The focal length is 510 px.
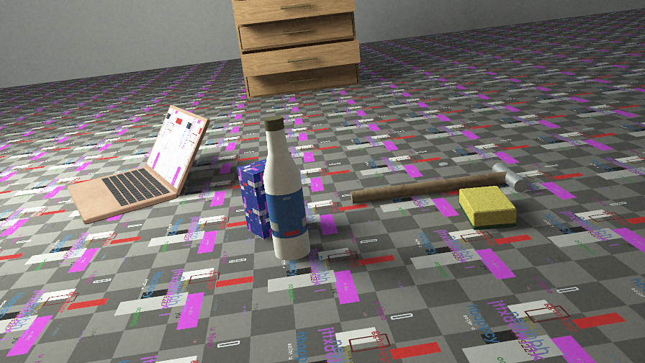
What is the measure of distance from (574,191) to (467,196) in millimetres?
224

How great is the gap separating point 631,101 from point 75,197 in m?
1.581

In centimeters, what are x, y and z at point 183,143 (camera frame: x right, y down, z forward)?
(-33.6, -9.2, 123.5)

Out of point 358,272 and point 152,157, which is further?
point 152,157

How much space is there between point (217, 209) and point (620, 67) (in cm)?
181.3

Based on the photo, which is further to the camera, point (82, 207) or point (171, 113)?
point (171, 113)

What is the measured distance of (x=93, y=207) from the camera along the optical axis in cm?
114.3

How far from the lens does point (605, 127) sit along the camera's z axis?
4.329 feet

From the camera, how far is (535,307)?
0.642 meters

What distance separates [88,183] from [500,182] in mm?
1015

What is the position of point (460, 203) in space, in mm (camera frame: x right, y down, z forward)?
(257, 41, 949)

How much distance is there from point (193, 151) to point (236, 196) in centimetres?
14.8

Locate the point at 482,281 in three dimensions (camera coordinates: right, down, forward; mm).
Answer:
(224, 140, 712)

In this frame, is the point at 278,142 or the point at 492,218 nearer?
the point at 278,142

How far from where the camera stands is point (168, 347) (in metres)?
0.649

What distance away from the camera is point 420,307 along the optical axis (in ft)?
2.200

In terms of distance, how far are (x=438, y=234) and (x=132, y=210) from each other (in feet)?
2.205

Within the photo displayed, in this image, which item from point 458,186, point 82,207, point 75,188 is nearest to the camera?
point 458,186

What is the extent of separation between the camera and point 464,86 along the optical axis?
2042 mm

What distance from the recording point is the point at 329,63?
218.7 cm

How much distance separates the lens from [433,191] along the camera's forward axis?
3.356 ft

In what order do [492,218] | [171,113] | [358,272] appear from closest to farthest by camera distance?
[358,272]
[492,218]
[171,113]

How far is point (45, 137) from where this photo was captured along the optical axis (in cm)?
202.6
